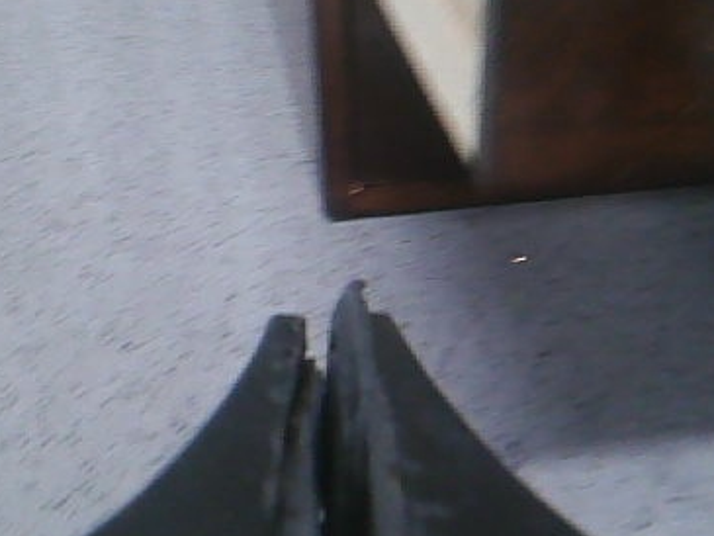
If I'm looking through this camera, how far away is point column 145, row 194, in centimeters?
39.1 centimeters.
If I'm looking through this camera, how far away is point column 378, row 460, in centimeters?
8.2 centimeters.
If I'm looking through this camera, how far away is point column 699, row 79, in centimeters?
18.4 centimeters.
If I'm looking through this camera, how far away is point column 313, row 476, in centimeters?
9.5 centimeters.
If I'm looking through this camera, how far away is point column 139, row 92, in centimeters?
46.2 centimeters.
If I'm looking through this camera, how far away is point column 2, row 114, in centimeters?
44.9 centimeters.
